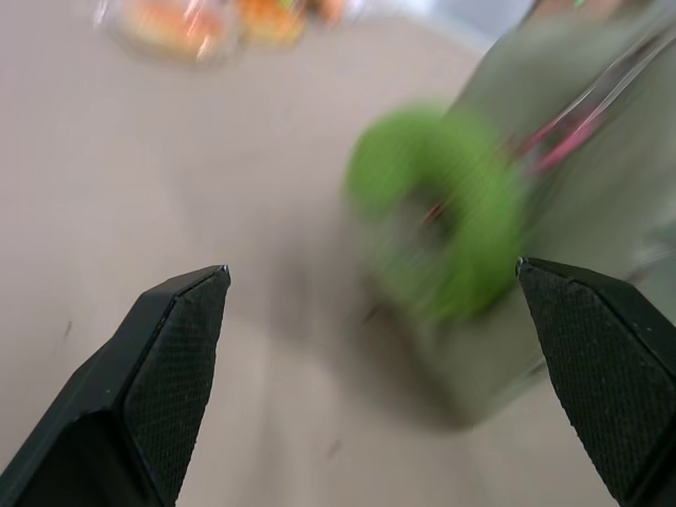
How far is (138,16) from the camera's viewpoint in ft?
1.248

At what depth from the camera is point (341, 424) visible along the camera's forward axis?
0.588 feet

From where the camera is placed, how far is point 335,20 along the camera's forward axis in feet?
2.020

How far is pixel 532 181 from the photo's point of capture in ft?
0.490

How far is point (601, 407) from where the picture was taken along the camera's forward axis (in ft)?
0.235

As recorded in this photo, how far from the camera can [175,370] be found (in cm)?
7.0

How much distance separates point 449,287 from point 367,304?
0.268 feet

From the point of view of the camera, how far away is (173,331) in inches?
2.76

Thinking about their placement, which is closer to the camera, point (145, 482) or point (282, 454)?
point (145, 482)

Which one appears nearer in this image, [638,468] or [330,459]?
[638,468]

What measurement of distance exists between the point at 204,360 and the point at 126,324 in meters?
0.018

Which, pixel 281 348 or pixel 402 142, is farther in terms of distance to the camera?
pixel 281 348

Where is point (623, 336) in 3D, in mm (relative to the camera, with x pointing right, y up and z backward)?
(45, -13, -66)

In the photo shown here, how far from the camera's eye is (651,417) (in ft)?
0.199

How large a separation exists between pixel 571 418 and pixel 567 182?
0.091m

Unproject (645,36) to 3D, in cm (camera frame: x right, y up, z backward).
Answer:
(9.7, 6.9, -13.2)

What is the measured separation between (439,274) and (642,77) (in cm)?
8.8
